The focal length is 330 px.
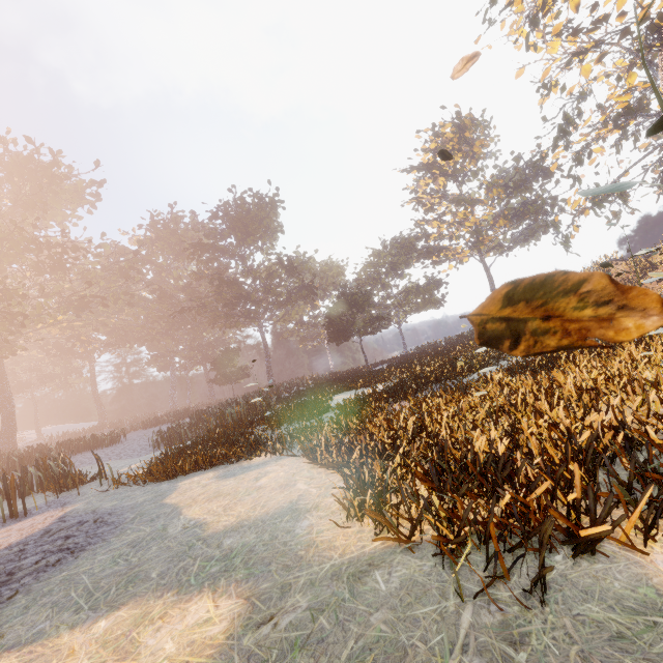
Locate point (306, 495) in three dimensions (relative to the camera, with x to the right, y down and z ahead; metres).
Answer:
(-0.35, 2.26, 4.55)

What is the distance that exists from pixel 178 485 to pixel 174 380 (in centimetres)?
5734

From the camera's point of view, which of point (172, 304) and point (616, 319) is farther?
point (172, 304)

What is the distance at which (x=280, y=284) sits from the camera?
38969 millimetres

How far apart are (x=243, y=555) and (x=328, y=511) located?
1011 millimetres

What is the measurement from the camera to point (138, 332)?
194ft

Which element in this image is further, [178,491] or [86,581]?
[178,491]

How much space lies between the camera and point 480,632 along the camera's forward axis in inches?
72.2

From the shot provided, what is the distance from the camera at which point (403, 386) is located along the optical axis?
37.6 feet

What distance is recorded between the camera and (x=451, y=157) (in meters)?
5.84

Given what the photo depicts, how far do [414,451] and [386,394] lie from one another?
6.93m

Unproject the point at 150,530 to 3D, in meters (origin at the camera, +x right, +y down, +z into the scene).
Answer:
(-2.63, 2.90, 4.82)

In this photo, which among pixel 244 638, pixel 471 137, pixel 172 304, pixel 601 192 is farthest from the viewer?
pixel 172 304

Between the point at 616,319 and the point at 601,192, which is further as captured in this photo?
the point at 601,192

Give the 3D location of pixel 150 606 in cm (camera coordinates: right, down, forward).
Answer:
(-160, 243, 293)

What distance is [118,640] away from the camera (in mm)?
2594

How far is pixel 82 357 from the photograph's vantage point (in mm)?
54844

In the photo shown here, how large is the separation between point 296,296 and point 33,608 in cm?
4241

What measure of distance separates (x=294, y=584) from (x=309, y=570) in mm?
178

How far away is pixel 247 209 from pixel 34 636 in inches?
1808

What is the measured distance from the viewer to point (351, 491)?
3.73m

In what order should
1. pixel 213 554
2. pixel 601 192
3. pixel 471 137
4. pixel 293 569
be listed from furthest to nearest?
pixel 471 137
pixel 213 554
pixel 293 569
pixel 601 192

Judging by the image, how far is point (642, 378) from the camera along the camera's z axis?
477 centimetres
